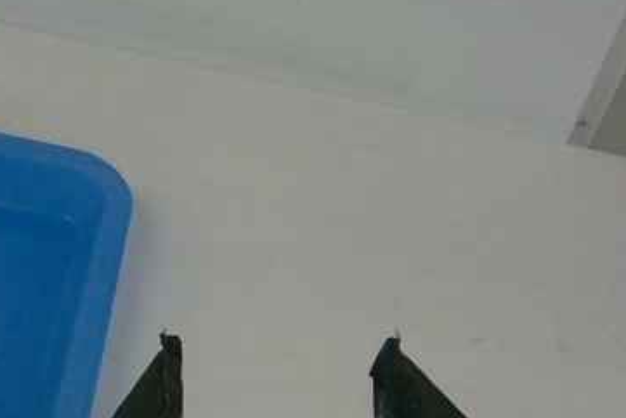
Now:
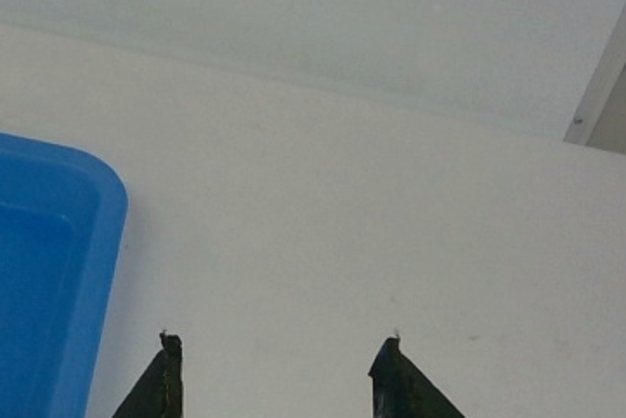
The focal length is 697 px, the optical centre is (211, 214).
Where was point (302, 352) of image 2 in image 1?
[305, 354]
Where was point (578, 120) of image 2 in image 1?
[581, 123]
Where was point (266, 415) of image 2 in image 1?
[269, 416]
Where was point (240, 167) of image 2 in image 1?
[243, 168]
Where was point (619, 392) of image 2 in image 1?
[622, 395]
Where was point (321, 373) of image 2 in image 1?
[324, 375]
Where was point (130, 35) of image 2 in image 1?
[134, 36]
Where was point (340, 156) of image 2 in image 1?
[343, 158]
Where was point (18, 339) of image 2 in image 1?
[22, 340]
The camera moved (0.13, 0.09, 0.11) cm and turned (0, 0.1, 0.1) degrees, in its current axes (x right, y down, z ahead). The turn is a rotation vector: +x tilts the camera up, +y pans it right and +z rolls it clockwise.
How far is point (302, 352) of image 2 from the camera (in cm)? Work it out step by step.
Match in image 1: (305, 354)
Lens distortion: small
Without the rotation = (305, 354) rotated by (0, -0.1, -0.1) degrees = (304, 354)
Parallax in x = 304 - 302 = 2 px, too small to triangulate
Depth by eye ≈ 34.3 cm
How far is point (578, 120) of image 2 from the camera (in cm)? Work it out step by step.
Match in image 1: (581, 123)
Lens distortion: small
Without the rotation = (581, 123) rotated by (0, -0.1, -0.1) degrees = (579, 122)
Parallax in y = 122 - 120 = 2 px, too small to triangulate
Depth by eye ≈ 56.0 cm
